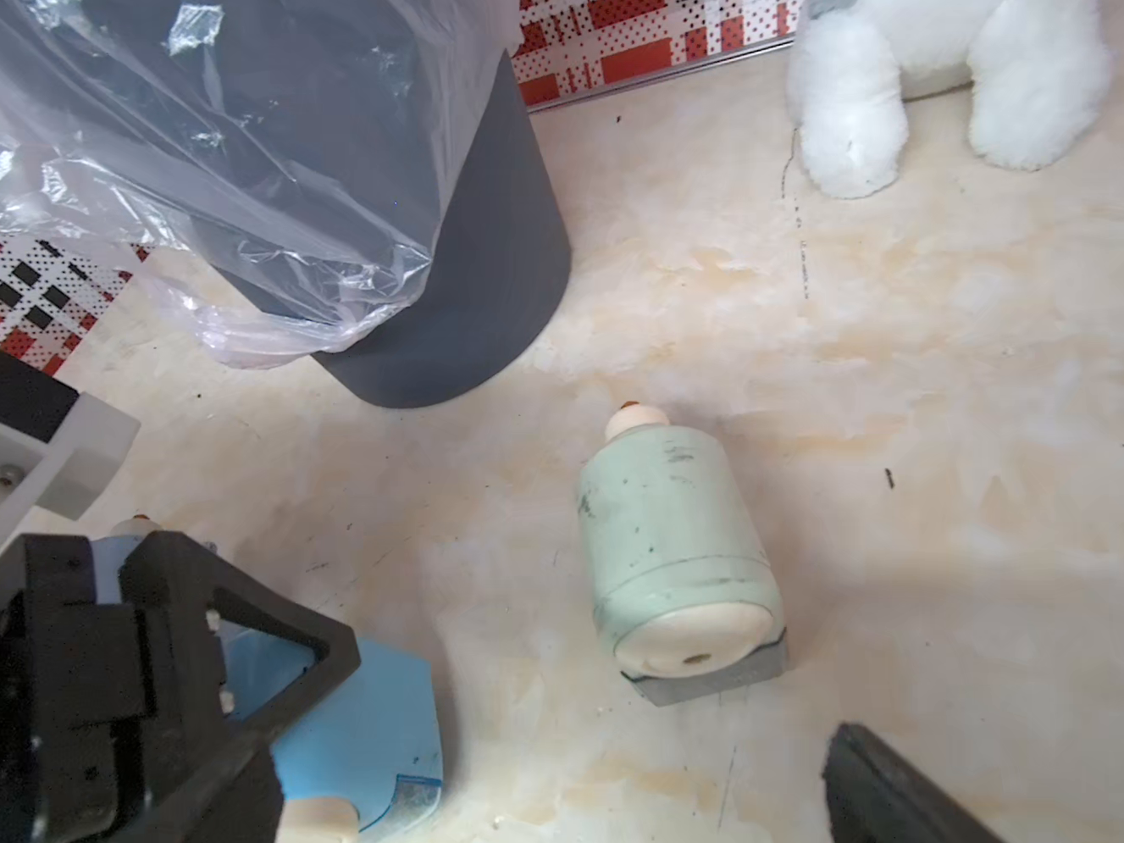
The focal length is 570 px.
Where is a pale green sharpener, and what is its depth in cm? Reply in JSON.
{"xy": [681, 560], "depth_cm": 16.1}
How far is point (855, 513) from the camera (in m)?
0.24
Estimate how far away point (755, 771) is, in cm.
20.6
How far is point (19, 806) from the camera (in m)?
0.12
